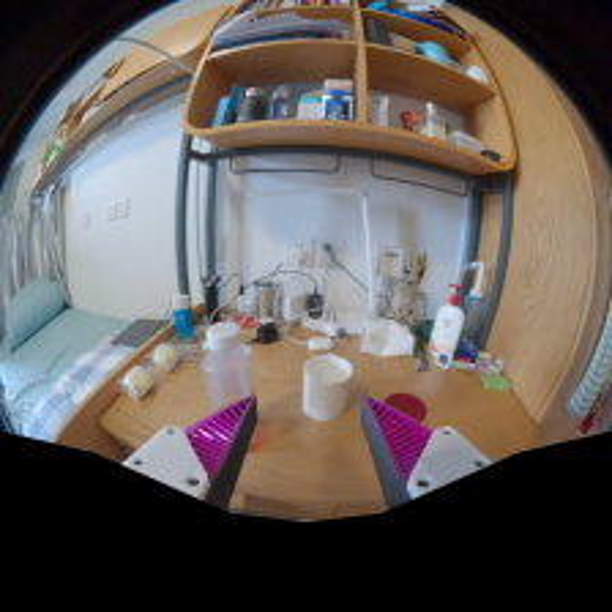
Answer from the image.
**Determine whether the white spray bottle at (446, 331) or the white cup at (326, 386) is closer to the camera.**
white cup

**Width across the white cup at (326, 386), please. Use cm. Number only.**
7.1

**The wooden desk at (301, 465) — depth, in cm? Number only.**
27.8

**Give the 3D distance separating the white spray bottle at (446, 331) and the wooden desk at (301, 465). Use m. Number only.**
0.444

